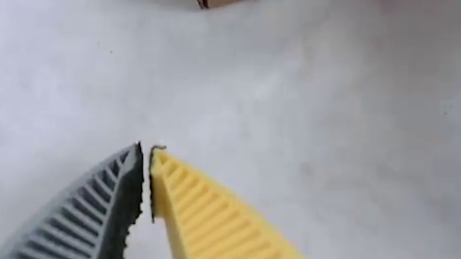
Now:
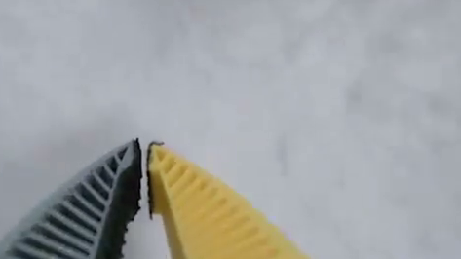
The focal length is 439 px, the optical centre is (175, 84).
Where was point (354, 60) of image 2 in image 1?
[299, 128]
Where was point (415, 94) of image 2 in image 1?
[358, 154]
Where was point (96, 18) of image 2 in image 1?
[66, 112]
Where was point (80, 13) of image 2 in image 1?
[52, 109]
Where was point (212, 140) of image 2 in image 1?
hidden
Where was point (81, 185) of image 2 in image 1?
on the gripper
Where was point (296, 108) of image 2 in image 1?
[253, 177]
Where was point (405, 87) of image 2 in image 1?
[348, 148]
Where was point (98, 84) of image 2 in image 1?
[71, 172]
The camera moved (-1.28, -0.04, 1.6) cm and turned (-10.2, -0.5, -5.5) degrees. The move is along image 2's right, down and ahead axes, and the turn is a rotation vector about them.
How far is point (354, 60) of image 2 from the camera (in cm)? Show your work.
Same point in image 1: (299, 128)
Lens distortion: small
Without the rotation = (299, 128) rotated by (10.2, 0.5, 5.5) degrees = (302, 62)
Shift in x = 302 - 354 = -52 px
Pixels from centre = 302 - 175 = 127 px
Depth = (focal length · move right - pixels from centre · move ahead) / shift = (439 · (-1.28) - 127 · 1.6) / (-52) = (-561.92 - 203.2) / (-52) = -765.12 / (-52) = 14.7 cm
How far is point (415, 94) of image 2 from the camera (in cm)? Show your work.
Same point in image 1: (358, 154)
Lens distortion: small
Without the rotation = (358, 154) rotated by (10.2, 0.5, 5.5) degrees = (356, 93)
Shift in x = 356 - 415 = -59 px
Pixels from centre = 356 - 175 = 181 px
Depth = (focal length · move right - pixels from centre · move ahead) / shift = (439 · (-1.28) - 181 · 1.6) / (-59) = (-561.92 - 289.6) / (-59) = -851.52 / (-59) = 14.4 cm
